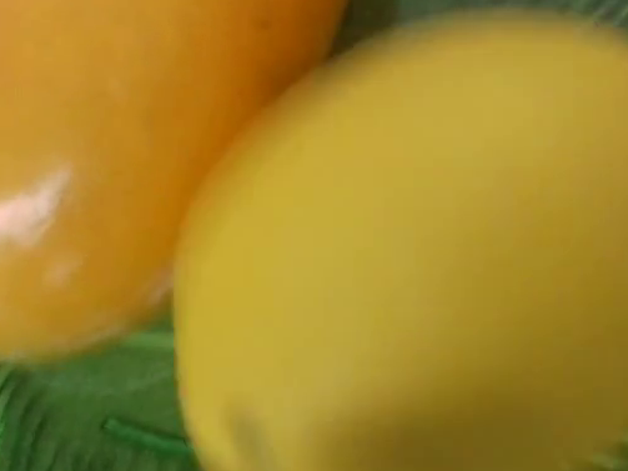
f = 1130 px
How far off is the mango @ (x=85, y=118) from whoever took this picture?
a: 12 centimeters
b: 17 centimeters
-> b
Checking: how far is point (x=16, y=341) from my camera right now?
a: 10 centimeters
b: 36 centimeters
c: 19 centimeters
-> c
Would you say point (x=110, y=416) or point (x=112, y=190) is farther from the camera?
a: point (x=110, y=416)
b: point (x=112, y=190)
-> a
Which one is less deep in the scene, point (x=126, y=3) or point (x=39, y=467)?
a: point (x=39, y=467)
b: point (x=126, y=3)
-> b
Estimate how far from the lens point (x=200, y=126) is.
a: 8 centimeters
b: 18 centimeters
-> b
